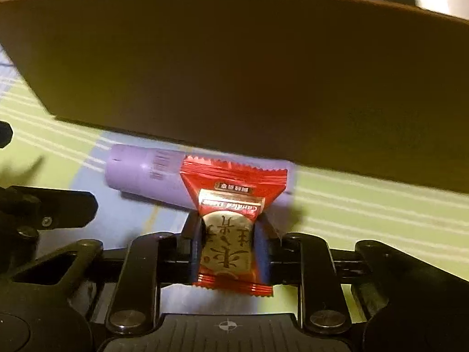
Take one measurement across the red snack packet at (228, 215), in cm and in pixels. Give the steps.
True size ≈ 5.5 cm
Edges: (219, 288), (235, 162)
Apparent size = √((235 - 219)² + (288 - 162)²) = 127 px
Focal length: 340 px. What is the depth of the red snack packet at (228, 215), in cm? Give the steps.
Depth = focal length · true size / apparent size = 340 · 5.5 / 127 = 14.7 cm
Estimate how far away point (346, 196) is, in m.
0.190
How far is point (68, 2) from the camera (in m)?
0.142
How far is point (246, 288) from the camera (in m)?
0.134
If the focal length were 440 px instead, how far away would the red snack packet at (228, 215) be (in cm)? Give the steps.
Depth = focal length · true size / apparent size = 440 · 5.5 / 127 = 19.1 cm
